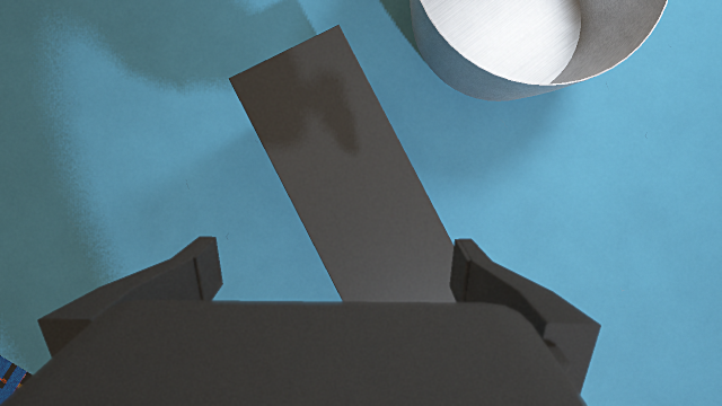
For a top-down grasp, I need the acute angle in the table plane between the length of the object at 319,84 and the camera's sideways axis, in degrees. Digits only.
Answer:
63
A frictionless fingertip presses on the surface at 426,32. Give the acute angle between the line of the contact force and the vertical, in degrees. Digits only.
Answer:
80
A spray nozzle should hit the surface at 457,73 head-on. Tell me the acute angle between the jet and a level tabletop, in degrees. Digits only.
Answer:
11
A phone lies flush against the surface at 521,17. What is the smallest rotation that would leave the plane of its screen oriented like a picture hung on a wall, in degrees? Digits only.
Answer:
90
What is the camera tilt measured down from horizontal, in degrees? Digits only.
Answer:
87
